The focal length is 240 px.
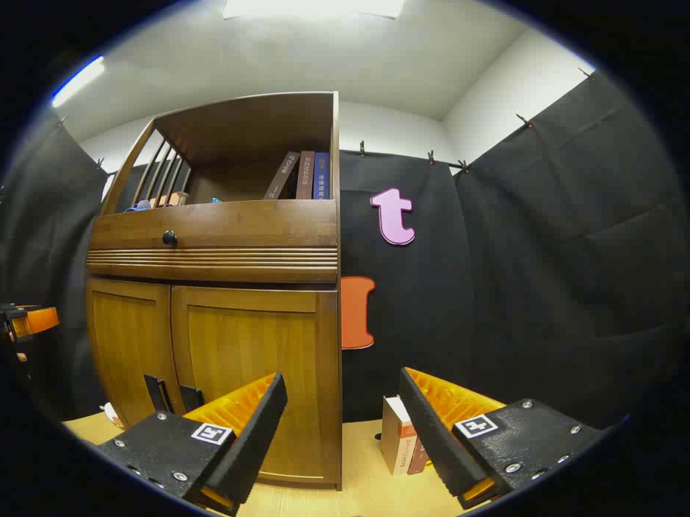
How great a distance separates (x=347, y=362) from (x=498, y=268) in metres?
0.806

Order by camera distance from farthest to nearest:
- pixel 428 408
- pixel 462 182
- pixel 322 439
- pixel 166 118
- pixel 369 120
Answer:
pixel 369 120 > pixel 462 182 > pixel 166 118 > pixel 322 439 > pixel 428 408

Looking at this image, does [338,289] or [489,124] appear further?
[489,124]

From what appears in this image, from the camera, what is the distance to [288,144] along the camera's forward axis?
774 mm

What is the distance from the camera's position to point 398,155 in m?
1.215

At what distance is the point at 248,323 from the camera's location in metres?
0.348

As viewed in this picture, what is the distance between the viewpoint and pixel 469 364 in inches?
35.95

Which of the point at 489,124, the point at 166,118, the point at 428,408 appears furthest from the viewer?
the point at 489,124

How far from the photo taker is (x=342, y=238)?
1007mm

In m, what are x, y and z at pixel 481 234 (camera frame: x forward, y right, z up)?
(1.033, 0.683, 0.138)

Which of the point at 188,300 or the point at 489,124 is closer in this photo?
the point at 188,300

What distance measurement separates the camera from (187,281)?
1.131 feet

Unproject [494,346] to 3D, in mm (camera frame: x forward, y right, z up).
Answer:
(833, 672, -441)

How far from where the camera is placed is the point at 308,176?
2.246 feet

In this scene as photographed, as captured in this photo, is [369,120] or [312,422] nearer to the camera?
[312,422]

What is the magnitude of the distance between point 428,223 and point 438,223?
0.183ft

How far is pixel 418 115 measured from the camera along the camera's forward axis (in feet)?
7.294

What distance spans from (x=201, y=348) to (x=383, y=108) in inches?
110.76

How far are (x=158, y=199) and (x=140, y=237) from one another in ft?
1.427

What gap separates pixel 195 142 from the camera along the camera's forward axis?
66.2 centimetres

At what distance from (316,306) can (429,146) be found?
2.335 meters

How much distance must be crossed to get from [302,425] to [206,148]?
40.80 inches

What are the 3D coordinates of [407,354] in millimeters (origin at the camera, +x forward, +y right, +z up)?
(911, 273, -463)
